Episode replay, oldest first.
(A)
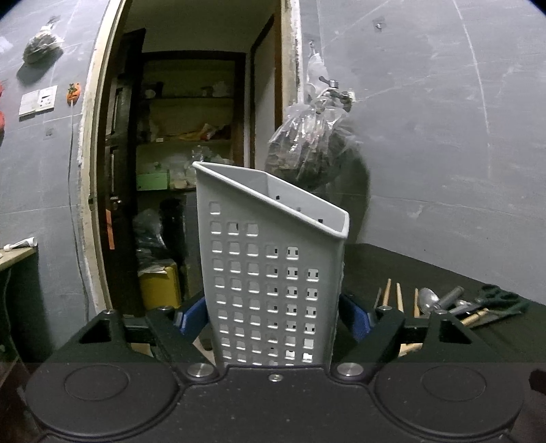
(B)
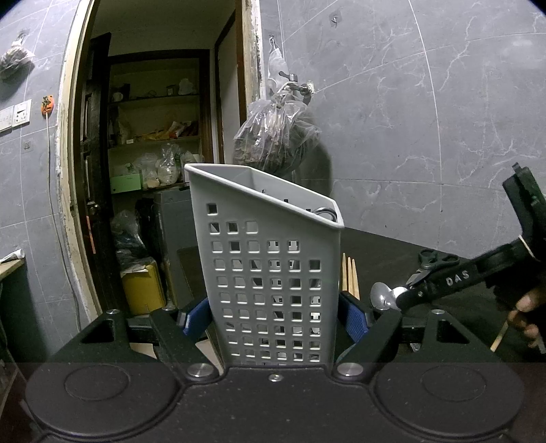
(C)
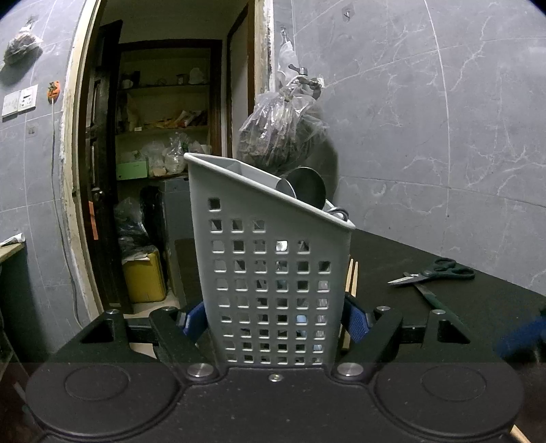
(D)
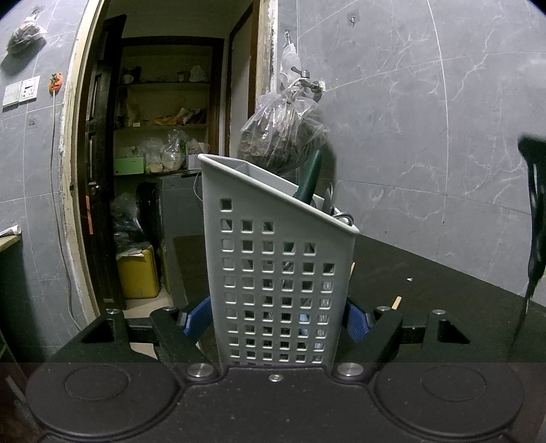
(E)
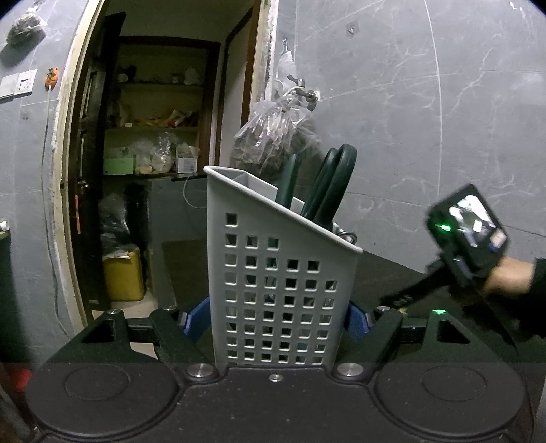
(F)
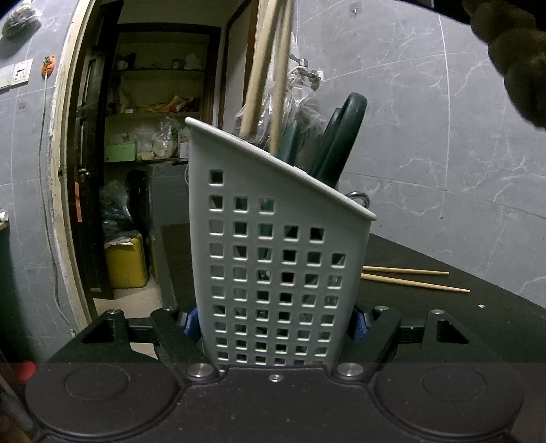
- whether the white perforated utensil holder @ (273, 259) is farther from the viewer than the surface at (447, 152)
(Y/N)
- N.
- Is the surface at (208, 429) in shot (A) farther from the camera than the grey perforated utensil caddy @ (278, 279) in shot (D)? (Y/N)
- N.
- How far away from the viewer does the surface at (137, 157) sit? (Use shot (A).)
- 178 cm.
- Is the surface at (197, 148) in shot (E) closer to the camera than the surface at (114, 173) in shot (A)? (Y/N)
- N.
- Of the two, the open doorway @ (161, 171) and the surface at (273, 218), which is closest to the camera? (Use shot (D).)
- The surface at (273, 218).
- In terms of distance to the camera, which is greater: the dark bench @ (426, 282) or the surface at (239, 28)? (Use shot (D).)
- The surface at (239, 28).
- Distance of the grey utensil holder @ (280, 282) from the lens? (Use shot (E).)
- 12 cm.
